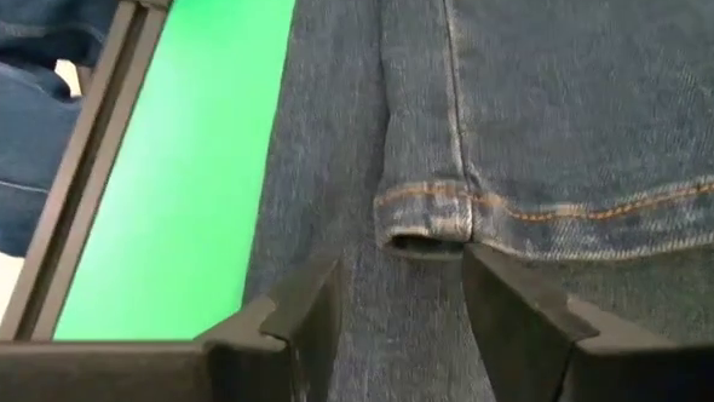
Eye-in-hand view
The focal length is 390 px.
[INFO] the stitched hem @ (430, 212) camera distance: 12.0 centimetres
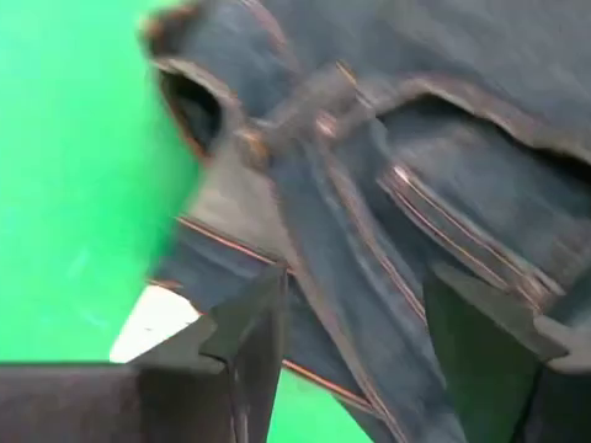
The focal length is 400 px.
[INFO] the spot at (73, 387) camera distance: 3.5 centimetres
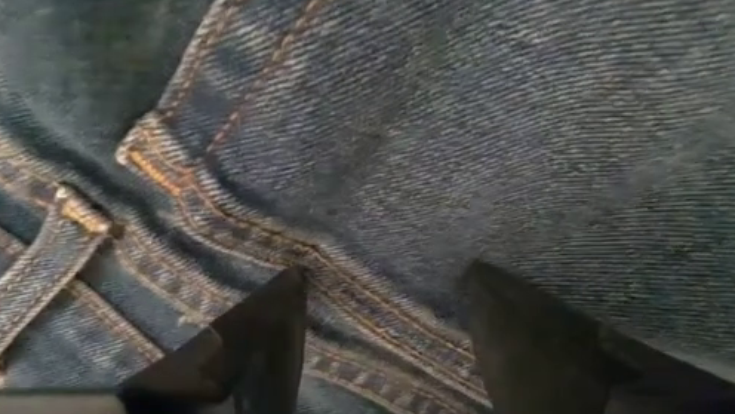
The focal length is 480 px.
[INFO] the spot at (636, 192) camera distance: 9.2 centimetres
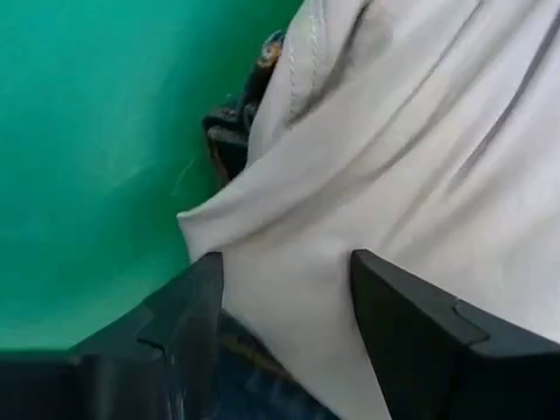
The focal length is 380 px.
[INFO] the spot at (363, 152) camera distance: 10.8 centimetres
